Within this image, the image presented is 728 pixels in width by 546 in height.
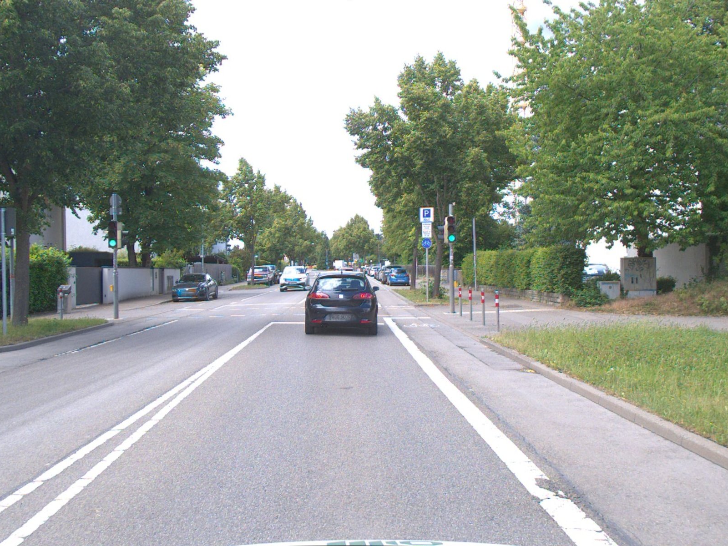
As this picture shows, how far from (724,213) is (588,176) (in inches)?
175

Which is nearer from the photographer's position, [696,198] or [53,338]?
[53,338]

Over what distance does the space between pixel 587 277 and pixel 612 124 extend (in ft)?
16.9

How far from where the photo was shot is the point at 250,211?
199ft

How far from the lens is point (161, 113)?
1869 centimetres

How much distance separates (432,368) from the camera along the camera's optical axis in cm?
1149

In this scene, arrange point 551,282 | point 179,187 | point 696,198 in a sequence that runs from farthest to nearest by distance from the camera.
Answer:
point 179,187, point 551,282, point 696,198

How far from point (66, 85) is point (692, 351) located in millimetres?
14480

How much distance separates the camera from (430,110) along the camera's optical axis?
31.3 m

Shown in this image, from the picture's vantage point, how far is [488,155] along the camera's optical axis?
32165 millimetres

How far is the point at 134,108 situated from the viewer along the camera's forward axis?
1809 cm

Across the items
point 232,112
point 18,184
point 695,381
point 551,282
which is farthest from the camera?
point 232,112

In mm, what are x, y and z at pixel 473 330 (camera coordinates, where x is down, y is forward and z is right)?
(1357, 18374, 2731)

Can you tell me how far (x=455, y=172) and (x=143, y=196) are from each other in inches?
888

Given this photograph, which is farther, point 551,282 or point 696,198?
point 551,282

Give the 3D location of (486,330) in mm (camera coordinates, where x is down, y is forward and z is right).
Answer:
(1351, 18265, 3023)

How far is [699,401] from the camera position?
7615 mm

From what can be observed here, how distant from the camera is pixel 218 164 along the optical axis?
43158 millimetres

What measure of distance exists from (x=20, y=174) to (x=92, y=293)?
17.1m

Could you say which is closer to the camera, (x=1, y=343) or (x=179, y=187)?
(x=1, y=343)

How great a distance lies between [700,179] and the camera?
23.1m

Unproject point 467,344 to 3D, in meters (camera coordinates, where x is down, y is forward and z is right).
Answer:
(1.41, 15.23, 2.14)

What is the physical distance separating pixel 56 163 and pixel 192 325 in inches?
245
